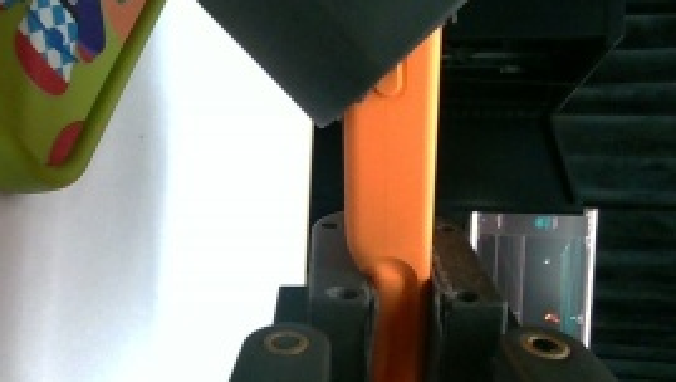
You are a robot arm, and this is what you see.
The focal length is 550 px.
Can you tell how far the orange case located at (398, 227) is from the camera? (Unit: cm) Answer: About 7.7 centimeters
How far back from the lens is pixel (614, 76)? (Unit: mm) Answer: About 1840 millimeters
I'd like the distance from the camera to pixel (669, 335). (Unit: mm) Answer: About 1814 millimeters
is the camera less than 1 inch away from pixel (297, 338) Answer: No
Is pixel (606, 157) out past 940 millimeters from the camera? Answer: Yes
